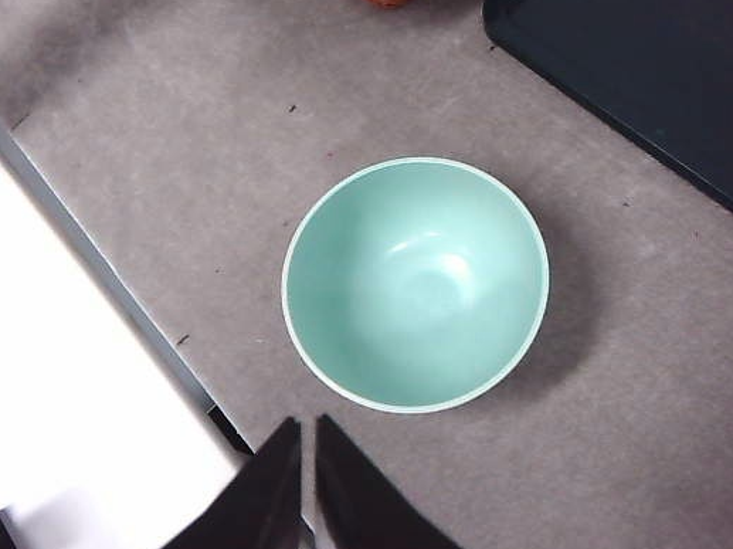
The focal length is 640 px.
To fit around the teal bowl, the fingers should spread 12 cm.
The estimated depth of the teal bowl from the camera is 34 cm.
